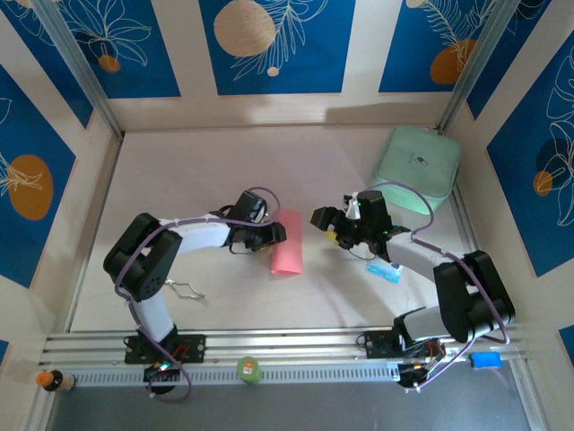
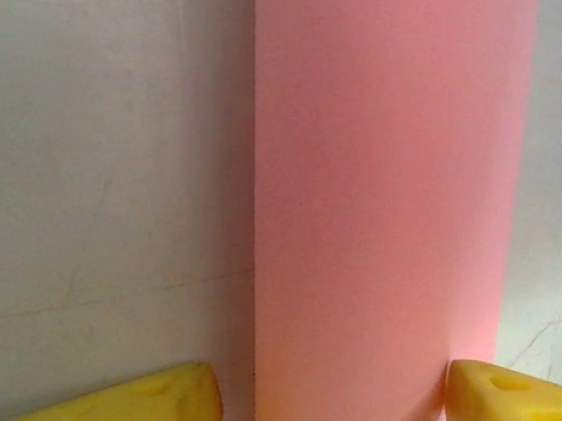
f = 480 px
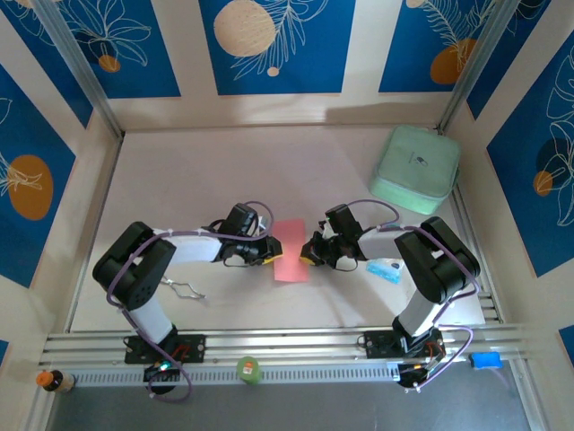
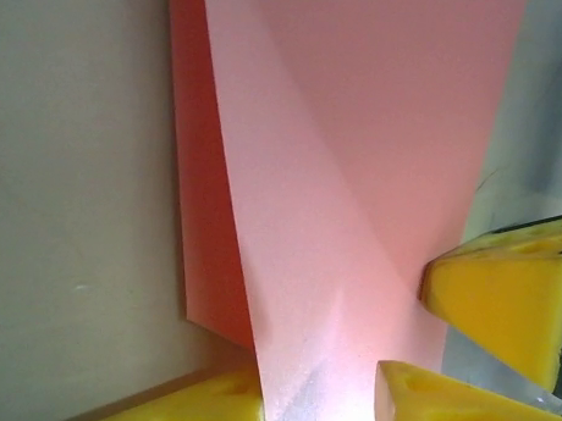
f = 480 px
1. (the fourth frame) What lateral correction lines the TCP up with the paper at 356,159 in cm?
right 0.6
